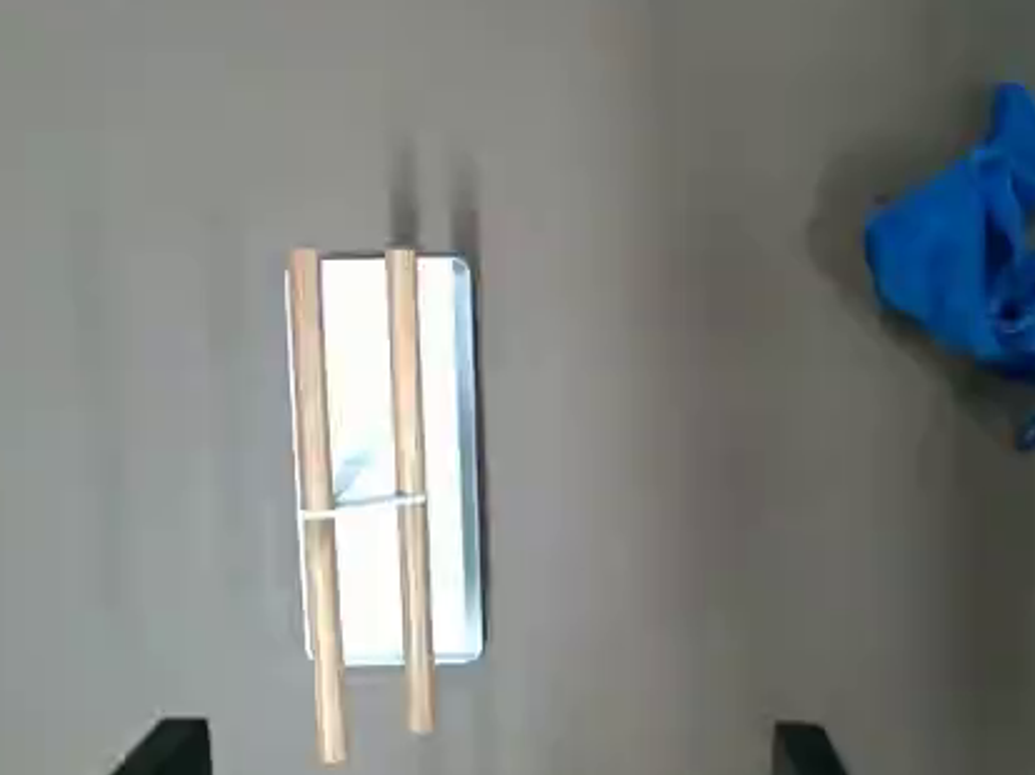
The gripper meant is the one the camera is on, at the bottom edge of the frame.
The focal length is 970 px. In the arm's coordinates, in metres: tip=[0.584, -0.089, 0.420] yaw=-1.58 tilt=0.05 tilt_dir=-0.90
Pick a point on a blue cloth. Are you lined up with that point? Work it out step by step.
Blue cloth: pixel (953, 261)
Where the gripper would land: (521, 441)
Error right in the image ≈ 0.232 m
Error up in the image ≈ 0.101 m
Image right, in the arm's axes = (cos(yaw), sin(yaw)) = (cos(-1.58), sin(-1.58)) = (-0.009, -1.000)
Image up, in the arm's axes = (-sin(yaw), cos(yaw)) = (1.000, -0.009)
Move = error right · image right + error up · image up = 0.232 · (-0.009, -1.000) + 0.101 · (1.000, -0.009) = (0.099, -0.233) m
New position = tip + move = (0.584, -0.089) + (0.099, -0.233) = (0.683, -0.322) m
Length of the move = √(0.099² + (-0.233)²) = 0.253 m
Lined up (within 0.02 m)? 0.253 ≥ 0.02, so no
